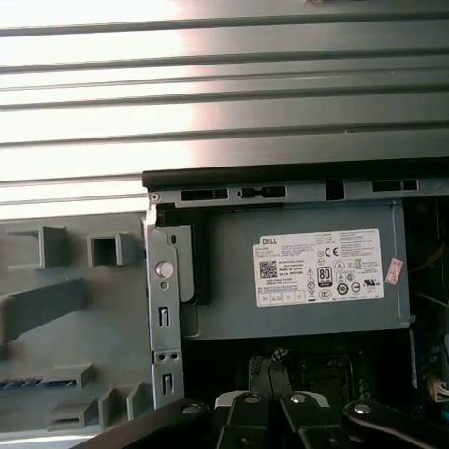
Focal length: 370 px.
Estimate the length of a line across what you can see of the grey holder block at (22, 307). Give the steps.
Actual size ≈ 2.9 cm
Opposite edges: (19, 292), (27, 331)
Apparent size = √((27 − 19)² + (331 − 292)²) = 40 px
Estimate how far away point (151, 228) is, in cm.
21.0
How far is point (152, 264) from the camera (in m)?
0.209
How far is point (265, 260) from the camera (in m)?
0.224
